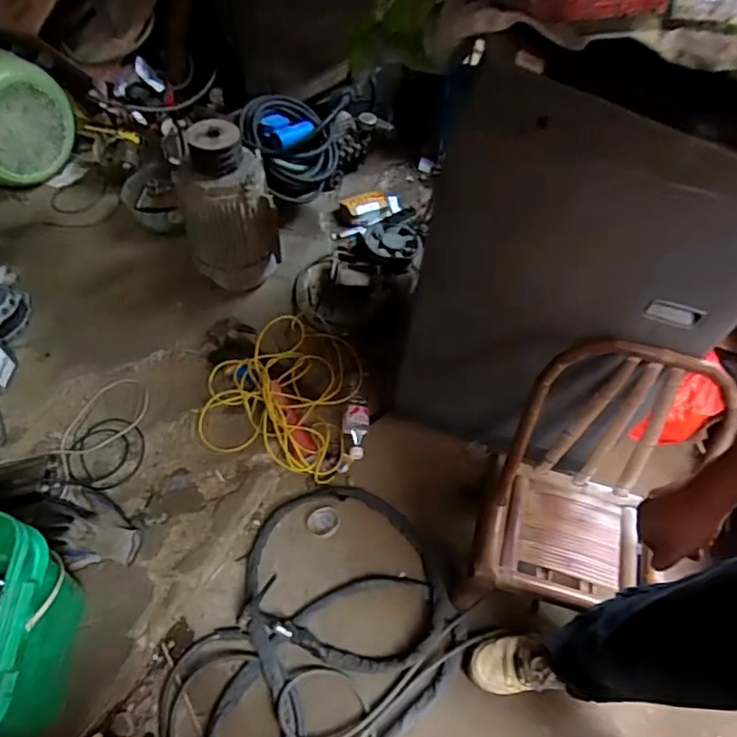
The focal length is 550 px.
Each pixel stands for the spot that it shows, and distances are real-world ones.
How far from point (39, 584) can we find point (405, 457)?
2.525ft

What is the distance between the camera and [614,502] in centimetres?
108.4

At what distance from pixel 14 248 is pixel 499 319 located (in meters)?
1.024

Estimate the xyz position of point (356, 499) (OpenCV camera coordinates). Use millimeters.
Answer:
(-27, 301, 1243)

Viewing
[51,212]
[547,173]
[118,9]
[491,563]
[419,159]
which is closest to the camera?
[547,173]

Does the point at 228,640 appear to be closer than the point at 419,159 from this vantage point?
Yes

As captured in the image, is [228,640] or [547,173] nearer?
[547,173]

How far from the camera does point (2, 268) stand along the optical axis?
1174 millimetres

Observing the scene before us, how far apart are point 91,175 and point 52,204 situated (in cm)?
10.8

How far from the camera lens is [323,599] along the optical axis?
1.111 m

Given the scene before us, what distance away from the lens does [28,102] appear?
1134 millimetres

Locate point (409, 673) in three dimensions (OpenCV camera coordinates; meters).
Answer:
(0.080, 0.596, 1.045)

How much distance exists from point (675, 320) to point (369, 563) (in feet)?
2.535

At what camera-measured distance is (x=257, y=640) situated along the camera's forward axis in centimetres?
105.3

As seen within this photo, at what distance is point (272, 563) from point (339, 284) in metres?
0.679

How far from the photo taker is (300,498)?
48.10 inches

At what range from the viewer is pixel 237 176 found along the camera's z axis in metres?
1.104

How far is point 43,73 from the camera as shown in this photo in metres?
1.130

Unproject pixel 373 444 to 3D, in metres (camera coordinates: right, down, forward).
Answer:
(0.012, 0.184, 1.313)

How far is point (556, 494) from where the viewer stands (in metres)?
1.096

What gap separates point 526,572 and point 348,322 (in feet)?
2.373

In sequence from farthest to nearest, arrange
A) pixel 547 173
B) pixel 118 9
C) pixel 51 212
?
pixel 51 212 > pixel 118 9 > pixel 547 173
